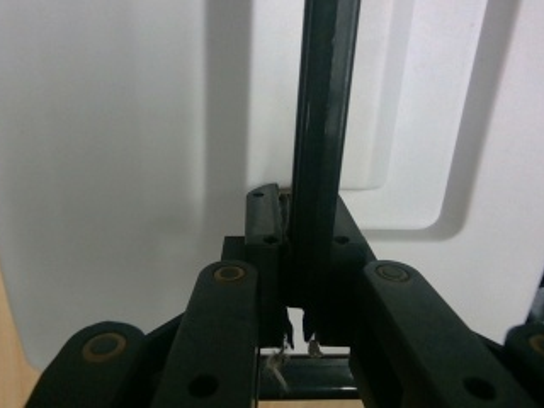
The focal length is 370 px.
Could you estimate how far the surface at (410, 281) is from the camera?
2.9 inches
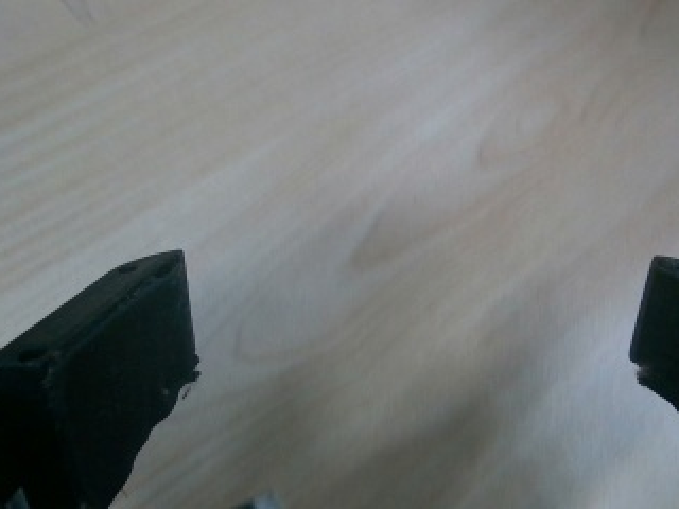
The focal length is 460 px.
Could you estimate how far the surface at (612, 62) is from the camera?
6.8 inches
